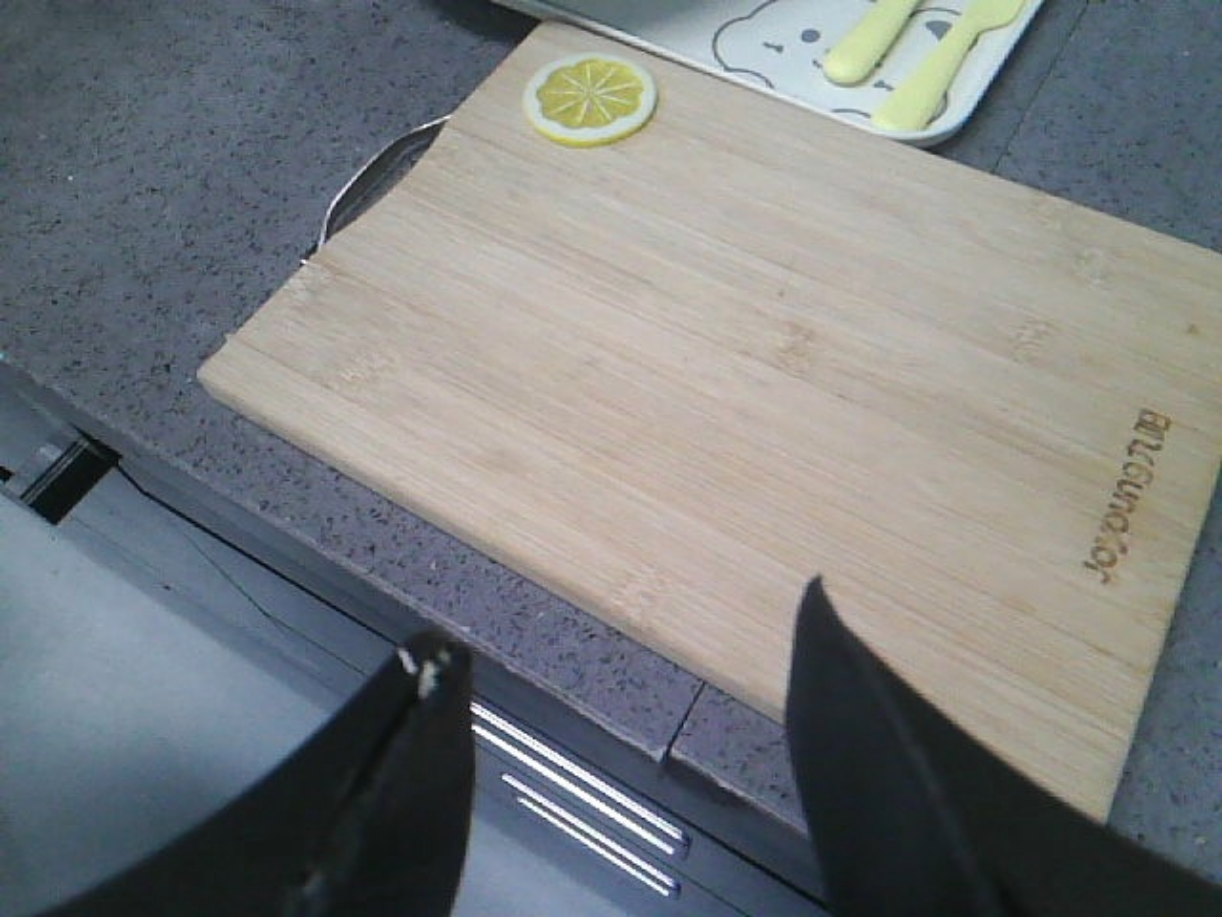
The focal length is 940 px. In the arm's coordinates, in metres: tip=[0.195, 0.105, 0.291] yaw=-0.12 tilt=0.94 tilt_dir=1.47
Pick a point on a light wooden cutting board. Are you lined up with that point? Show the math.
Light wooden cutting board: at (749, 348)
Going straight down, the gripper lands at: (647, 895)
Error right in the picture ≈ 0.045 m
Error up in the picture ≈ 0.179 m
Picture right, in the arm's axes = (cos(yaw), sin(yaw)) = (cos(-0.12), sin(-0.12)) = (0.993, -0.120)
Picture up, in the arm's axes = (-sin(yaw), cos(yaw)) = (0.120, 0.993)
Move = error right × picture right + error up × picture up = 0.045 × (0.993, -0.120) + 0.179 × (0.120, 0.993) = (0.066, 0.172) m
New position = tip + move = (0.195, 0.105) + (0.066, 0.172) = (0.261, 0.277) m
Length of the move = √(0.066² + 0.172²) = 0.184 m
Lined up (within 0.02 m)? 0.184 ≥ 0.02, so no
